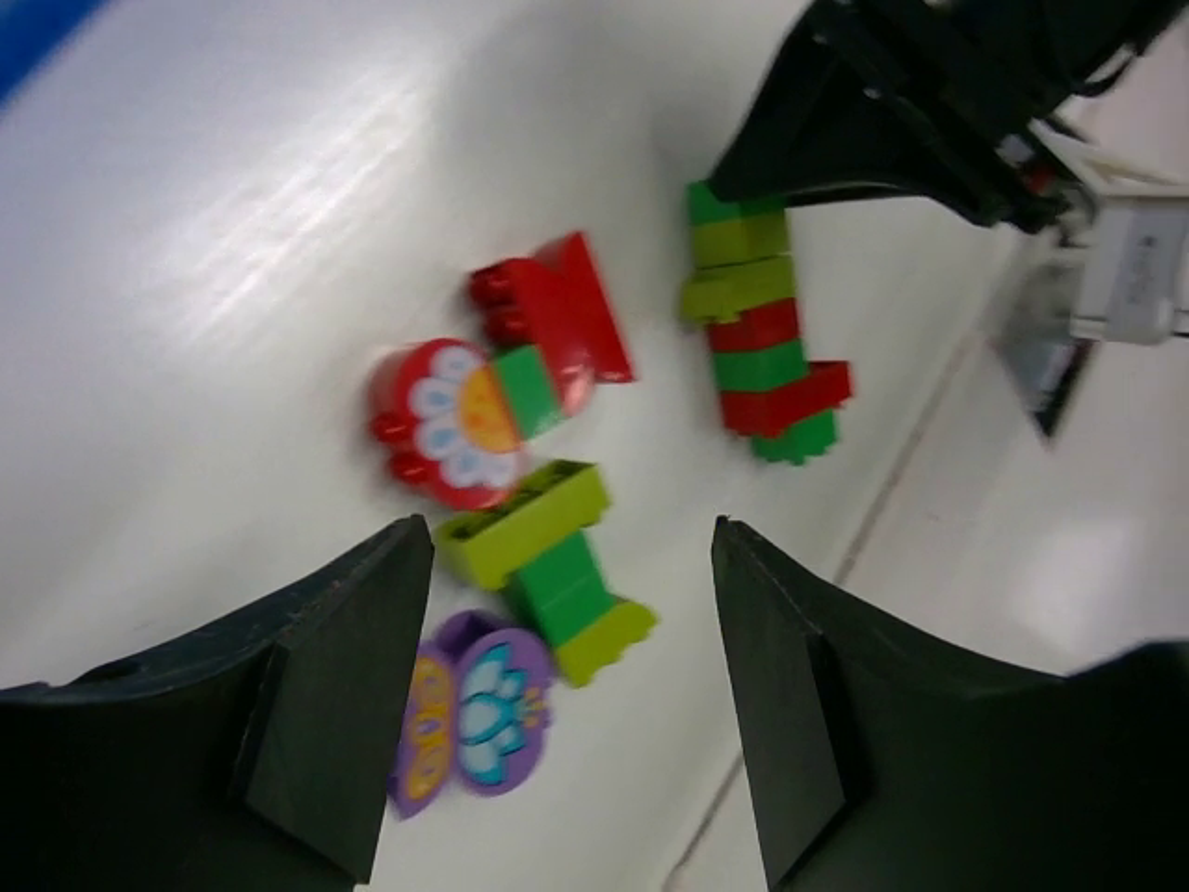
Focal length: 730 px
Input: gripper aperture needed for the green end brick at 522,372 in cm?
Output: Something like 1.8 centimeters.
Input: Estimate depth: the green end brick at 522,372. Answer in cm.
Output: Its depth is about 26.6 centimeters.
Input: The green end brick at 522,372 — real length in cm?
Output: It's 3.2 centimeters long.
